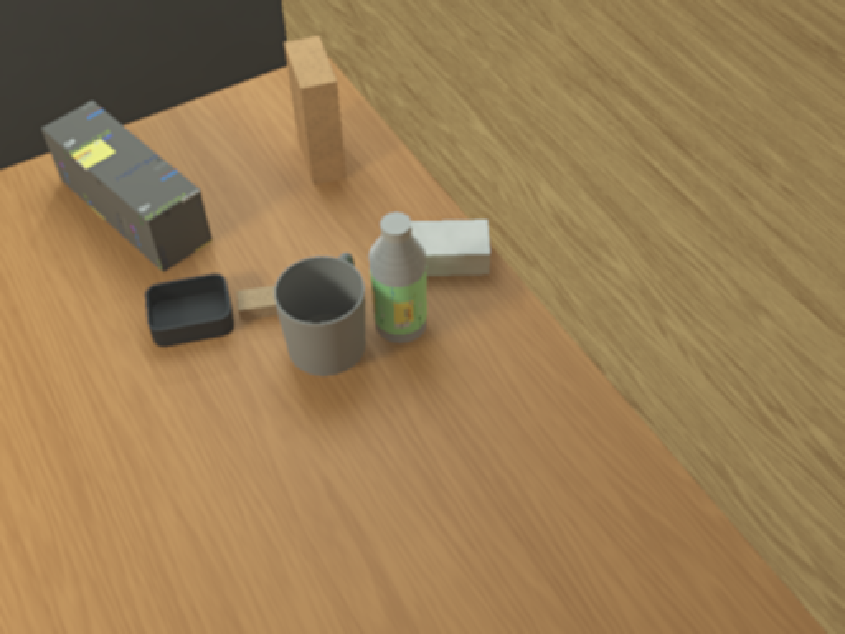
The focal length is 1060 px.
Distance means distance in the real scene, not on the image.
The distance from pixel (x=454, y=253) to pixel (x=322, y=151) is 8.5 inches.
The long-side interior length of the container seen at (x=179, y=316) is 3.3 inches.
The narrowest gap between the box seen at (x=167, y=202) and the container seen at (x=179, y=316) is 1.6 inches.
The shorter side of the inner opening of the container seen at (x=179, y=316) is 2.4 inches.
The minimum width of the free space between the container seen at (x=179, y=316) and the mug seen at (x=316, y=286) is 2.4 inches.
